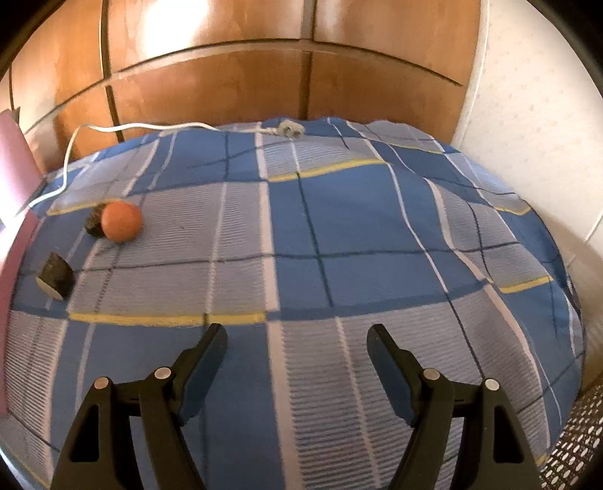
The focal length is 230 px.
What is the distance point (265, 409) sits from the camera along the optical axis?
99mm

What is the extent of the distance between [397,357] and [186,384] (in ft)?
0.258

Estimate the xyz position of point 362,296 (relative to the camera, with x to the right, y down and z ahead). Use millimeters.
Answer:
(44, 22, 149)

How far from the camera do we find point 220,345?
10.0 cm

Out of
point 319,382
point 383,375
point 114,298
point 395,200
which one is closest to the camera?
point 383,375

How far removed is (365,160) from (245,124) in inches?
9.91

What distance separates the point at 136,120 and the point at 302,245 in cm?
44.4

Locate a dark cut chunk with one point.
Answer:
(55, 280)

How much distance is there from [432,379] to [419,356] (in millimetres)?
65

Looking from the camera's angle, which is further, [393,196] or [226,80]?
[226,80]

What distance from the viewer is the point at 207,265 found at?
15.8 cm

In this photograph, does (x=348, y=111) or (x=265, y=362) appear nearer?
(x=265, y=362)

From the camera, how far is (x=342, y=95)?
0.357m

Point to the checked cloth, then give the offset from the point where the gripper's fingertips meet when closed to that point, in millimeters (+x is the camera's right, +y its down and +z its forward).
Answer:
(339, 211), offset (38, -83, 76)

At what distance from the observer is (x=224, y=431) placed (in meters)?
0.089

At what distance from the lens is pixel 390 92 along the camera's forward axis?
35.1 cm

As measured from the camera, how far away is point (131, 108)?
292 millimetres

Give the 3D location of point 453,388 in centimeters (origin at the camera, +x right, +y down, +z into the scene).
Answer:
(5.4, 4.3, 5.8)

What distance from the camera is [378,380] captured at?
4.37 inches
